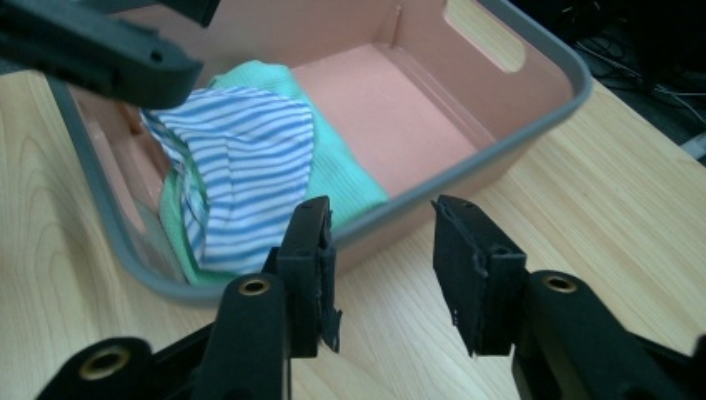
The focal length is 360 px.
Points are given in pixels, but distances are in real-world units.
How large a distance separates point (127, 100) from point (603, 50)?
1917 millimetres

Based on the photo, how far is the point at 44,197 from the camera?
233mm

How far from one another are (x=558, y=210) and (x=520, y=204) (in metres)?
0.03

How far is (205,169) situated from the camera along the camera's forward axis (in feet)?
0.69

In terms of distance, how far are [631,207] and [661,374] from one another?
0.30 meters

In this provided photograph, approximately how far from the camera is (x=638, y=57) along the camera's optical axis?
1.38 metres

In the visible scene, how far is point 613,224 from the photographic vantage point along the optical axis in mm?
275

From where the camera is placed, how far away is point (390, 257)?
23.8 cm

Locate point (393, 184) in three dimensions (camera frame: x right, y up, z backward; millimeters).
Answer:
(30, 11, -263)

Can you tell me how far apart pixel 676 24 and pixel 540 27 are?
144.4 cm

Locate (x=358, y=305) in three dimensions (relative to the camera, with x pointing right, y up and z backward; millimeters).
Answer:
(4, -64, -219)

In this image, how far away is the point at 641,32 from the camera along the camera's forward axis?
4.513ft

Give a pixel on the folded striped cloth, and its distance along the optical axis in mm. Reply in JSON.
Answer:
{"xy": [242, 179], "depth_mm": 219}

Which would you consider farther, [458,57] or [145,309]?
[458,57]

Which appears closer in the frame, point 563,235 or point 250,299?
point 250,299

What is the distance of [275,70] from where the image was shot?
0.906 ft

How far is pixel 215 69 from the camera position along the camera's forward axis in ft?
0.89

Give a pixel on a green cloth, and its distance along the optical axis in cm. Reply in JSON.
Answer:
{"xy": [337, 179], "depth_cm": 22.8}

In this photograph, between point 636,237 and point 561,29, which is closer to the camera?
point 636,237
